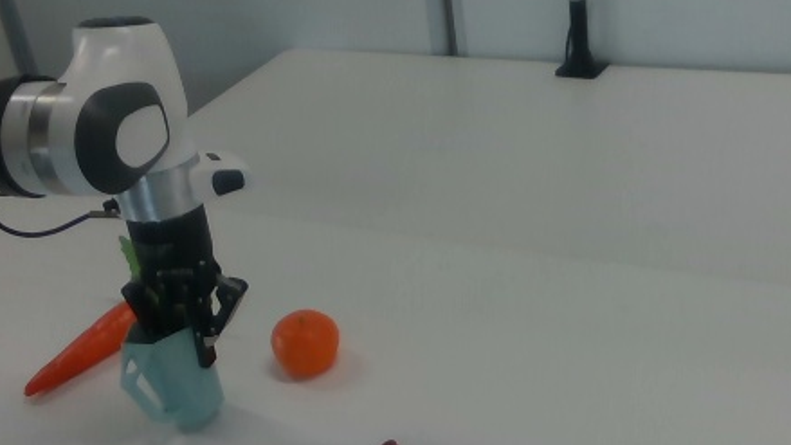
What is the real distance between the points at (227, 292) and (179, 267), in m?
0.05
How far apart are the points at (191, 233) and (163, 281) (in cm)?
7.0
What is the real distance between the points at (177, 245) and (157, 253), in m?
0.02
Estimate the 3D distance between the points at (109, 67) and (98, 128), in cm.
6.6
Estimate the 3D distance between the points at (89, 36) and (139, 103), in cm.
7.8
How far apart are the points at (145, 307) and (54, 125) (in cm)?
26.9
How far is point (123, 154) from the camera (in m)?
0.90
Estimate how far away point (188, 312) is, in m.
1.09
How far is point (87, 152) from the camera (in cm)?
88.3
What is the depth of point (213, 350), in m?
1.12
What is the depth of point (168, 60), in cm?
97.5
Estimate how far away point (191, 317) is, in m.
1.09
